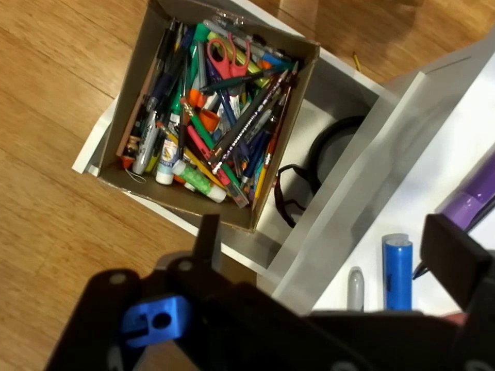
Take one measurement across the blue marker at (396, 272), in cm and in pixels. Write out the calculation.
Actual size ≈ 1.8 cm
Endpoints: (383, 272), (411, 272)
Size in the image = 411 − 383 = 28 px
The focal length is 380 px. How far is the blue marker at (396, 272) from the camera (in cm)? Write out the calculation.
Depth = focal length × actual size / size in the image = 380 × 1.8 / 28 = 24.4 cm
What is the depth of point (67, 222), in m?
1.040
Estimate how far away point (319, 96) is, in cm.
62.5
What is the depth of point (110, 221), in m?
1.036
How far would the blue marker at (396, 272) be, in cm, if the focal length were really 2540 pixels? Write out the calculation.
Depth = focal length × actual size / size in the image = 2540 × 1.8 / 28 = 163.3 cm
